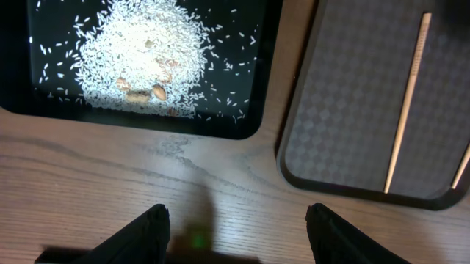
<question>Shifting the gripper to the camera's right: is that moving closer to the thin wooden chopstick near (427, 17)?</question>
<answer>yes</answer>
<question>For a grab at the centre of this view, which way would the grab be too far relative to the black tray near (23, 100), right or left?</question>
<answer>right</answer>
